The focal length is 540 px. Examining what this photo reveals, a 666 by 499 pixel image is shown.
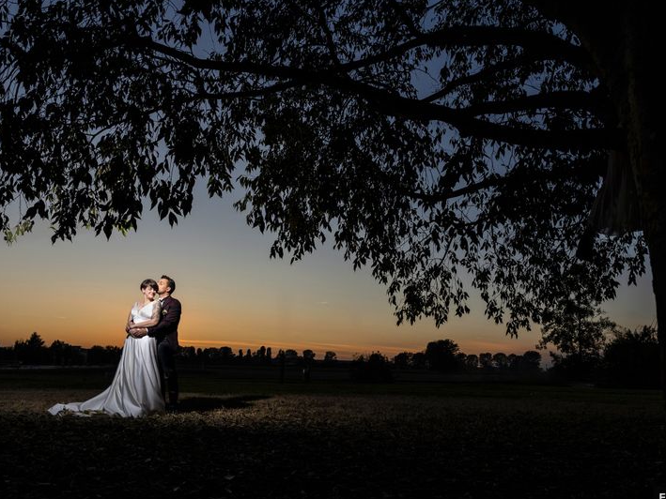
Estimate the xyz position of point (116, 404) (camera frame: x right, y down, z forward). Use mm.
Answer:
(-3944, 2836, 9703)

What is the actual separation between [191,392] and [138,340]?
661 centimetres

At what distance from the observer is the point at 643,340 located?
39.4 meters

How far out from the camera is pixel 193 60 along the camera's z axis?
23.4 ft

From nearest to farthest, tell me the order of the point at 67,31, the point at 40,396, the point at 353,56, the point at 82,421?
the point at 67,31 < the point at 82,421 < the point at 353,56 < the point at 40,396

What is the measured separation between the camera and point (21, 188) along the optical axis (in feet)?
25.8

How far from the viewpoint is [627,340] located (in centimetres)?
4059

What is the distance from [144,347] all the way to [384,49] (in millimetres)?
7397

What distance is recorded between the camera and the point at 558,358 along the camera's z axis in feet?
195

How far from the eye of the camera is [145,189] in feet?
24.4

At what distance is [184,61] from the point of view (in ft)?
23.9

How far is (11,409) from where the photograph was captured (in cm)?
999

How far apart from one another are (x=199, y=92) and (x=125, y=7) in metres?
1.60

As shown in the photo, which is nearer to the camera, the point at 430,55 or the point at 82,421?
the point at 82,421

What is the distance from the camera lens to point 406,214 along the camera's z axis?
12.3 meters

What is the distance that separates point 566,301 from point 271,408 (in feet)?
26.5

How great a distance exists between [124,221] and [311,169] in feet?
15.4

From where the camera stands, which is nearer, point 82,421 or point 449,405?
point 82,421

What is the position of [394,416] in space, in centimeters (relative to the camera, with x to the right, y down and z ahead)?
(121, 334, 1074)

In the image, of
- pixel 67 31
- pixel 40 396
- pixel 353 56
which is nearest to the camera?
pixel 67 31

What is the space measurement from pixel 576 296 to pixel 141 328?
10.9m

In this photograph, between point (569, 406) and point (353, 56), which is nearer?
point (353, 56)

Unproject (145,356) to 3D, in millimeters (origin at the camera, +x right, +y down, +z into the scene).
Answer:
(-3547, 2029, 10055)
